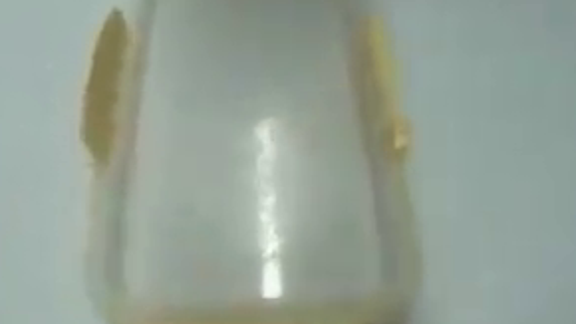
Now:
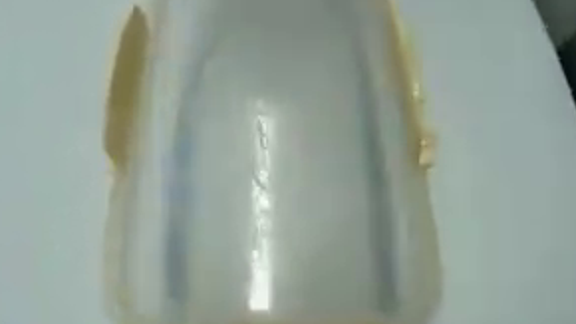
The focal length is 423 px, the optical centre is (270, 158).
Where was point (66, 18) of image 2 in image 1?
out of view
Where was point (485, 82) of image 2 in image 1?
[502, 7]
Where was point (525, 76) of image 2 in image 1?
[540, 3]
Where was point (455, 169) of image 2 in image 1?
[491, 94]
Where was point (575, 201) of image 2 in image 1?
out of view
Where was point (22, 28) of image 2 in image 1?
out of view
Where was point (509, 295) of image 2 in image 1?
out of view
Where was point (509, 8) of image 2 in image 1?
out of view
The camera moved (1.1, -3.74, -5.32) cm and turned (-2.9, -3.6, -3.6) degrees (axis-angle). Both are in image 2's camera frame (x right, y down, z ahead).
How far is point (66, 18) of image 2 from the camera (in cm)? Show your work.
Same point in image 1: out of view, so can't triangulate
Estimated depth ~ 28.4 cm
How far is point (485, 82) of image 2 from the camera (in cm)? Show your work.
Same point in image 1: (502, 7)
Lens distortion: too large to triangulate
Estimated depth ~ 24.1 cm
